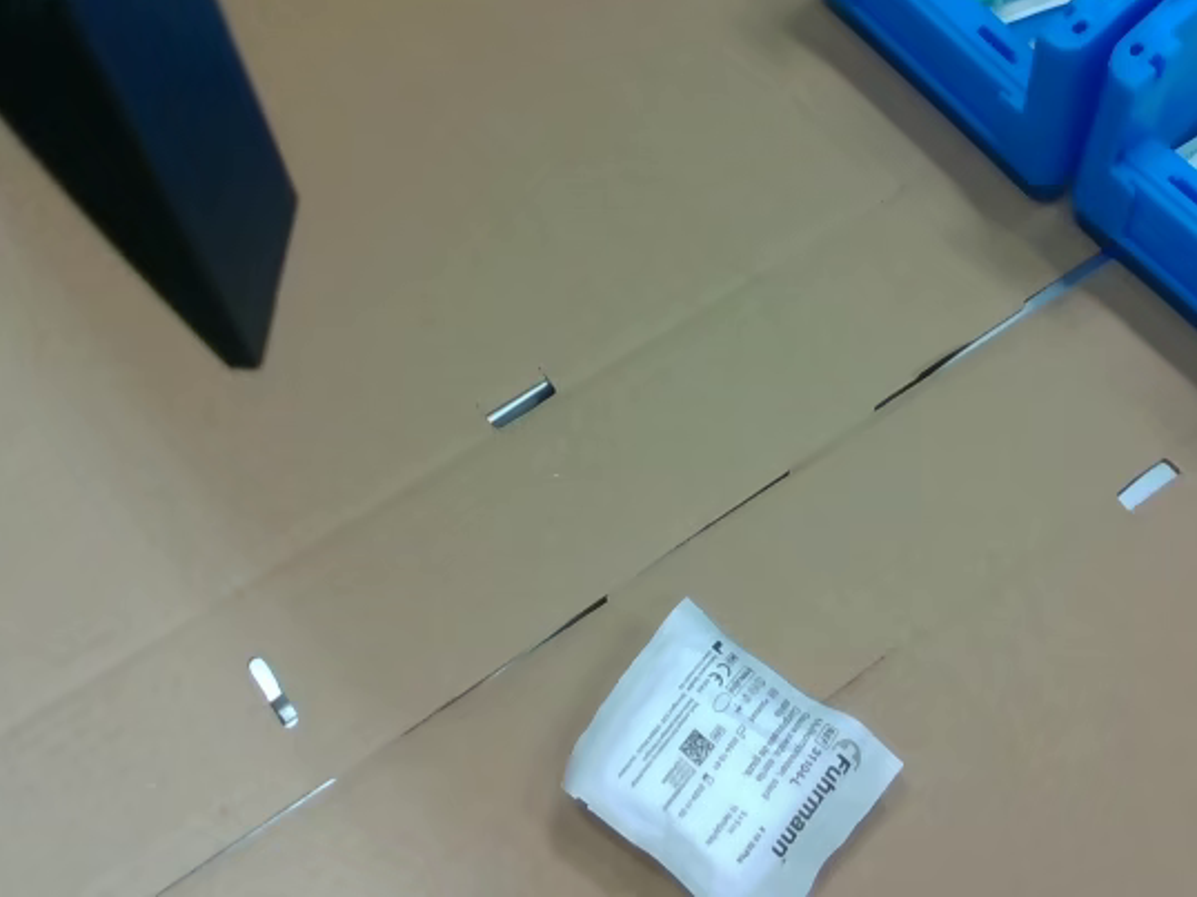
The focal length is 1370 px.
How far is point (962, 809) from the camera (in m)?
0.44
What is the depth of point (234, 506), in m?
0.48
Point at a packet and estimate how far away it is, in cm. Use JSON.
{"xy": [730, 740], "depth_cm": 41.6}
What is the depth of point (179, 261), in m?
0.10
